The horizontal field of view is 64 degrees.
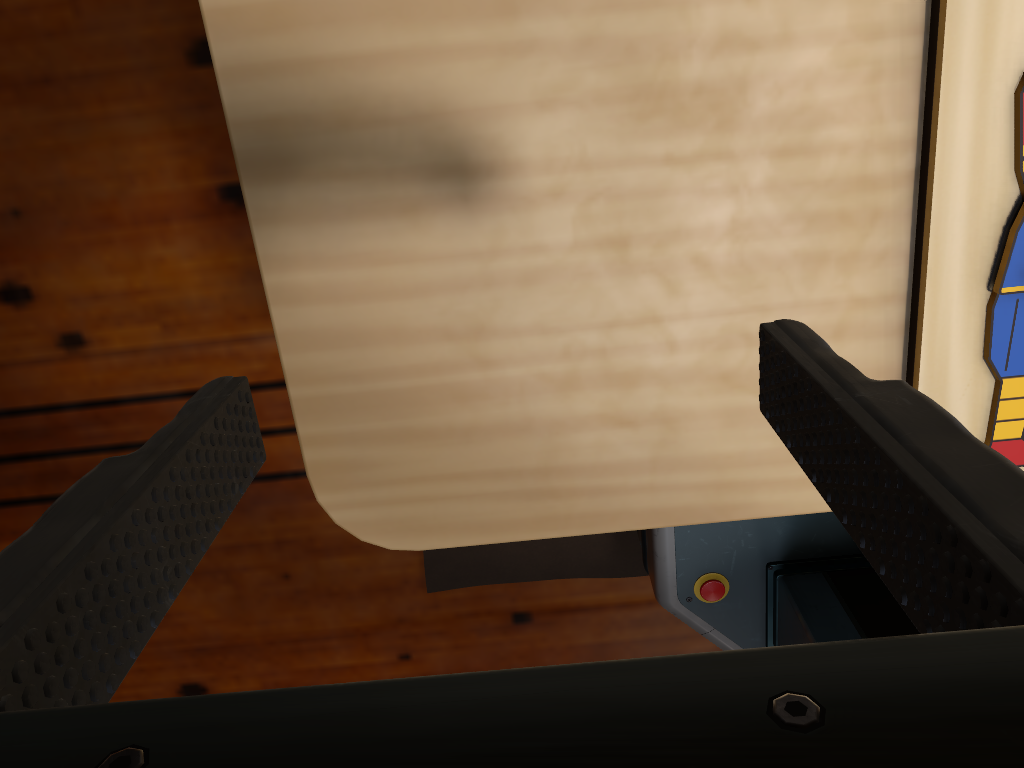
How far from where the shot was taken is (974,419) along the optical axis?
45.6 centimetres

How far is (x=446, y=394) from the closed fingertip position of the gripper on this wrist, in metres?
0.26

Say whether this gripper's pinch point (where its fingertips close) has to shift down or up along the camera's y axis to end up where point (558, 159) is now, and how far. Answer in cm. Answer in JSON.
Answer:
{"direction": "up", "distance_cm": 11.9}

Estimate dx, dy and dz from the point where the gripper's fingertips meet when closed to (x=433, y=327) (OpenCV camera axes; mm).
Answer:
(-42, -34, 246)

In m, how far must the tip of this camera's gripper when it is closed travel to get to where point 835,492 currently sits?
0.09

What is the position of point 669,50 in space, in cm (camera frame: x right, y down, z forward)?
(7.8, -16.5, 40.2)

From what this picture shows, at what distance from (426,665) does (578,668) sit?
4.858 feet

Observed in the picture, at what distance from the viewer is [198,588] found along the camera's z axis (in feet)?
4.62

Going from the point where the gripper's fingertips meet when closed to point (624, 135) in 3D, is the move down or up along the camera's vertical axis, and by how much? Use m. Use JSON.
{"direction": "up", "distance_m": 0.130}

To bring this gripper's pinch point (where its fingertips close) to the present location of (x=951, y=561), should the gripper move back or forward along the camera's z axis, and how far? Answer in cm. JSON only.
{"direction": "back", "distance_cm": 9.6}

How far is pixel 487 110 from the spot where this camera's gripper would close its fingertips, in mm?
249

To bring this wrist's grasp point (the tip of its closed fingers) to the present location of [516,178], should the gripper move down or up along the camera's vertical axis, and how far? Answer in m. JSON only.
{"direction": "up", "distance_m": 0.110}

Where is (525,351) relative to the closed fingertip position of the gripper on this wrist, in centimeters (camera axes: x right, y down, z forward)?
(0.9, -2.1, 25.1)

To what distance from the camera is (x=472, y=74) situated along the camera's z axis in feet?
1.33

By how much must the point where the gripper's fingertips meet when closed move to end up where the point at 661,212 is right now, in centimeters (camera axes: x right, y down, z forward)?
(8.1, -9.3, 22.3)

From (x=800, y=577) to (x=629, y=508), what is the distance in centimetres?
66.6

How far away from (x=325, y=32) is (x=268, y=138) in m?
0.06

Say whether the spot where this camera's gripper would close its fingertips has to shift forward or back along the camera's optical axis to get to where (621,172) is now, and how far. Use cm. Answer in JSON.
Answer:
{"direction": "forward", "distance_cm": 21.5}

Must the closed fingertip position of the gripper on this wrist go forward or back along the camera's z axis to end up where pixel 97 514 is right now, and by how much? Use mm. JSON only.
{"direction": "back", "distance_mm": 67}

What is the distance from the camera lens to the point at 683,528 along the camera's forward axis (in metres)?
1.06
